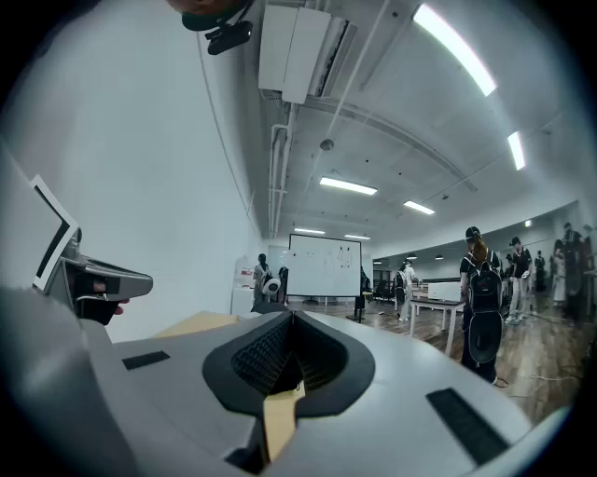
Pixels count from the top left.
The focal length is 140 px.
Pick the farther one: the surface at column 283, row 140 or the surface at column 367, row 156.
The surface at column 367, row 156 is further away.
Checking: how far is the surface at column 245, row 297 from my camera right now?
Close to 1.85 m.
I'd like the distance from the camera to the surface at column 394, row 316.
Around 3.14 m.
